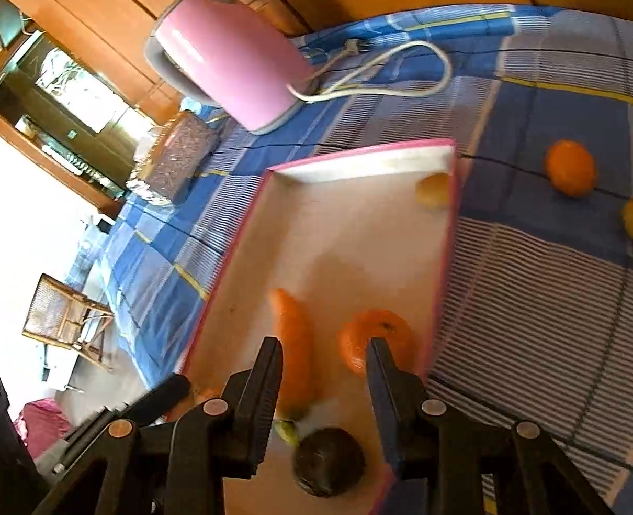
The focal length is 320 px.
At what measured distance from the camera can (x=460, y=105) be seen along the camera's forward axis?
0.249m

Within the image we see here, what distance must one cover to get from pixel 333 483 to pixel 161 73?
0.558m

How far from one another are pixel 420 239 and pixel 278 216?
147mm

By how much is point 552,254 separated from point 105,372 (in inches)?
86.08

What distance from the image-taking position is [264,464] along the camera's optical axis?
0.621 ft

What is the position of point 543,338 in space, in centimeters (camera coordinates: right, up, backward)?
(12.2, -4.3, -13.8)

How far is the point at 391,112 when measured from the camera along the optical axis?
0.981 ft

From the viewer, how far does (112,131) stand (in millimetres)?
3353

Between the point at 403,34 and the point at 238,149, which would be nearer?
the point at 403,34

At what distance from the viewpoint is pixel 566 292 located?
0.140 metres

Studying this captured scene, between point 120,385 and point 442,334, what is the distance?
1.829 m

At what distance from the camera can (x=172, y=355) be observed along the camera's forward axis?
0.305m

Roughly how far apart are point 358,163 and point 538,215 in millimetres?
148

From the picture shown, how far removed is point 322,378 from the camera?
0.660 feet

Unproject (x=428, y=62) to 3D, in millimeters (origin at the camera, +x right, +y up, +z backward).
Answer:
(126, 222, -301)

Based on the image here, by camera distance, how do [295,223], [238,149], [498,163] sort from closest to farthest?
[498,163] < [295,223] < [238,149]

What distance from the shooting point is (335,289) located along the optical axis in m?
0.231

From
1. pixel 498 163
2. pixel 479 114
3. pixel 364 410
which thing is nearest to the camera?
pixel 364 410

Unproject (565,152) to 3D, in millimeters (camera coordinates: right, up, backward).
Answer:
(155, 66, -148)

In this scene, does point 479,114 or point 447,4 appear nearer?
point 479,114

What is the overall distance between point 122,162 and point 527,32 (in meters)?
4.470

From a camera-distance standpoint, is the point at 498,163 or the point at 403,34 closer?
the point at 498,163

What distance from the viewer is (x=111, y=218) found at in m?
2.067
